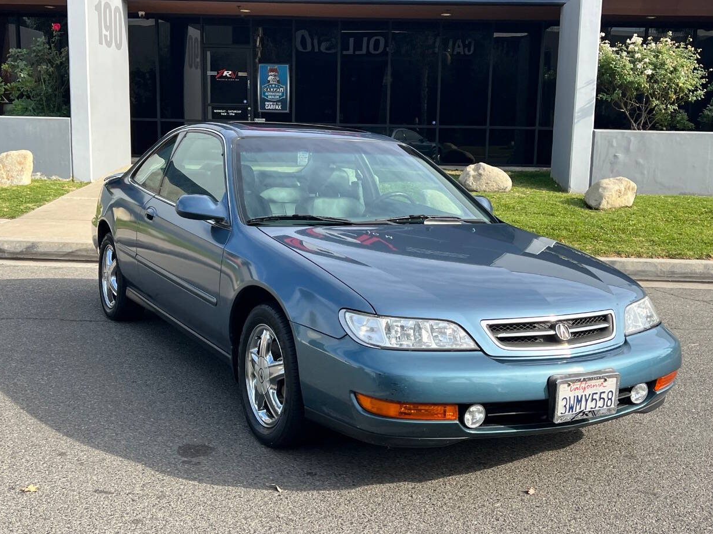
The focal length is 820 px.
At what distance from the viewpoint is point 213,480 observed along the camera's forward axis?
12.2ft

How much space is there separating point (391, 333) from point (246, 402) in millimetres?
1160

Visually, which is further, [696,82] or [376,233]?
[696,82]

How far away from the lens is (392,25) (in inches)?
738

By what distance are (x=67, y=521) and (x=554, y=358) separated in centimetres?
213

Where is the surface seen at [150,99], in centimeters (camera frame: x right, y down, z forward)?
(-482, -392, 1920)

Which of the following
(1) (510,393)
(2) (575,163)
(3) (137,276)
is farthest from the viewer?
(2) (575,163)

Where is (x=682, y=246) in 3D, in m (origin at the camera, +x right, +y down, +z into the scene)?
(4.09, -0.26, 10.29)

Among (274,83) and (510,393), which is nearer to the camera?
(510,393)

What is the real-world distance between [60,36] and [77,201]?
7452mm

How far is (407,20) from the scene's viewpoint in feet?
61.0

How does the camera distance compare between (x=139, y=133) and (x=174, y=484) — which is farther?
(x=139, y=133)

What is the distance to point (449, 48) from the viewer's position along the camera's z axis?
738 inches

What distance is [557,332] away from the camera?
3596 millimetres

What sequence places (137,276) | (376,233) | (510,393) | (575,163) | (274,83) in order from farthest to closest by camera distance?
(274,83) → (575,163) → (137,276) → (376,233) → (510,393)

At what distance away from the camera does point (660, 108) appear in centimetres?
1538

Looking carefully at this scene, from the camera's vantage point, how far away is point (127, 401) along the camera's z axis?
186 inches

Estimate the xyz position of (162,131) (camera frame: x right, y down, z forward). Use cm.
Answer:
(-455, -319, 1934)

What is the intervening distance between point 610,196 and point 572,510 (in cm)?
957

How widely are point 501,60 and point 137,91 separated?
8447mm

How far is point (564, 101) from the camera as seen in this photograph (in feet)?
50.4

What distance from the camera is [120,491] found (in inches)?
141

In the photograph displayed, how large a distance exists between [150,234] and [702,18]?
608 inches
